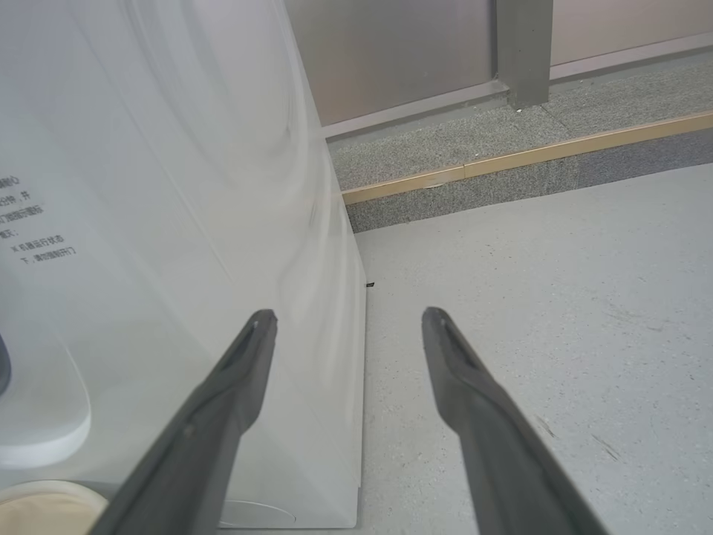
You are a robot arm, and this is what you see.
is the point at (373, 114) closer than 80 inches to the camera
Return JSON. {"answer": true}
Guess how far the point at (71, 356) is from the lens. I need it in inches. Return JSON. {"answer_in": 8.2}
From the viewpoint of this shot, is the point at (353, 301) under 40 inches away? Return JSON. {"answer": true}
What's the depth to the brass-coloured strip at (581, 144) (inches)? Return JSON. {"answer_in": 30.2}
